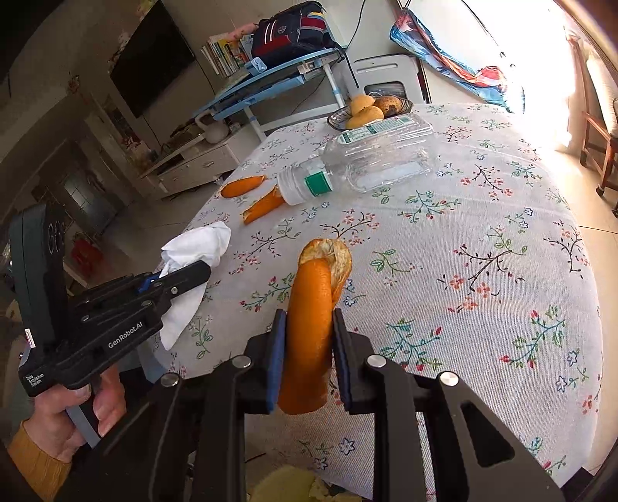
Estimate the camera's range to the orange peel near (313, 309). Roughly 10.7 centimetres from the viewpoint.
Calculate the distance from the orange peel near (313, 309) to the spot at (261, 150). Best guess: 41.4 centimetres.
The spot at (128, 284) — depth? Roughly 15.5 centimetres from the viewpoint.
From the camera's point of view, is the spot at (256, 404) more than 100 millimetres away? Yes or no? no
